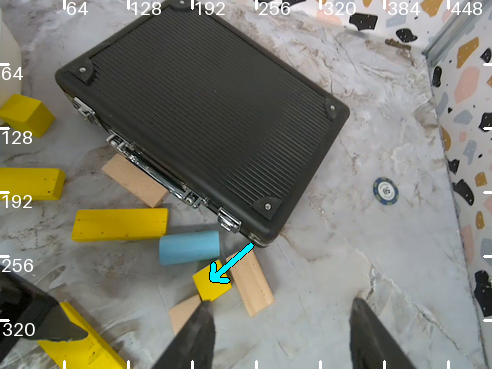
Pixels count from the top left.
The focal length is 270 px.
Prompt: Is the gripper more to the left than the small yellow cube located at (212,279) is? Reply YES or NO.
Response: NO.

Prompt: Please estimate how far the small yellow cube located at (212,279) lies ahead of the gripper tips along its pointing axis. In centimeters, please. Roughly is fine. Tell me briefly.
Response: Estimated 13 centimeters.

